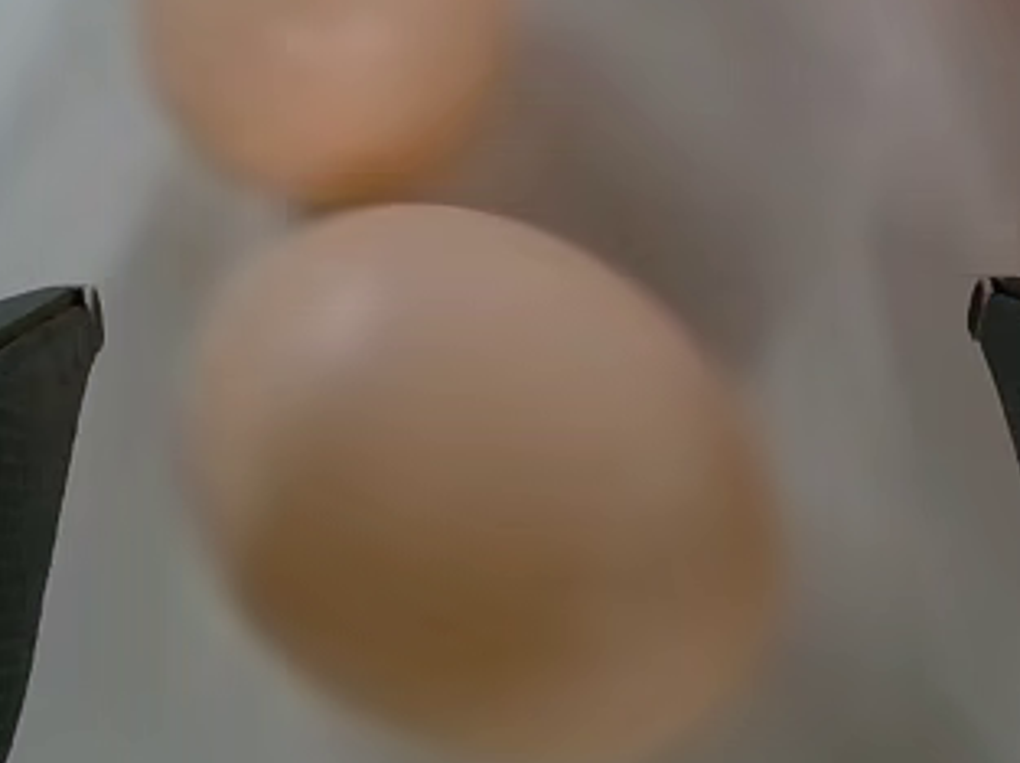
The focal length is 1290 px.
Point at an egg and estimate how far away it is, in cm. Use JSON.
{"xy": [480, 480], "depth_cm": 9.5}
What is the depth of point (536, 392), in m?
0.099
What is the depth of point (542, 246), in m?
0.113
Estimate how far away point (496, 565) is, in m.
0.093
